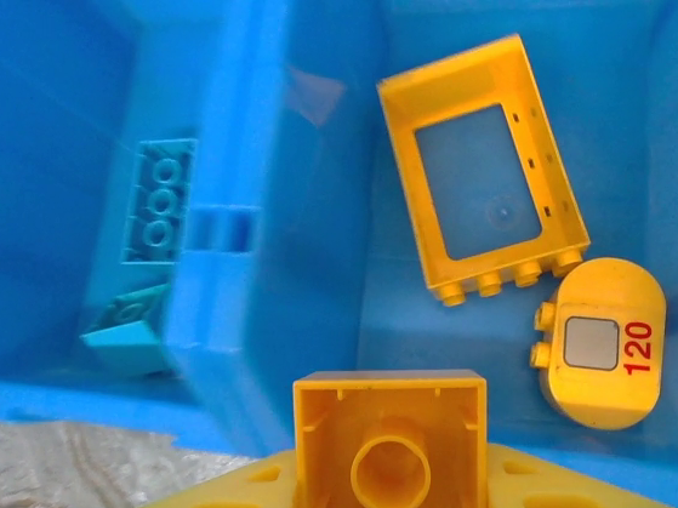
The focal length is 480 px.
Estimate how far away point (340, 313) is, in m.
0.191
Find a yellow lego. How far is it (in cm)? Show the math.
Position in the image: (488, 75)
Edge pixels: (441, 60), (514, 281)
Span in pixels = √((514 - 441)² + (281 - 60)²) = 233 px
True span ≈ 10.1 cm
Distance = focal length · true span / span in pixels = 480 · 10.1 / 233 = 20.8 cm
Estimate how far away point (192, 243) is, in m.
0.121
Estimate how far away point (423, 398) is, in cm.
8.0
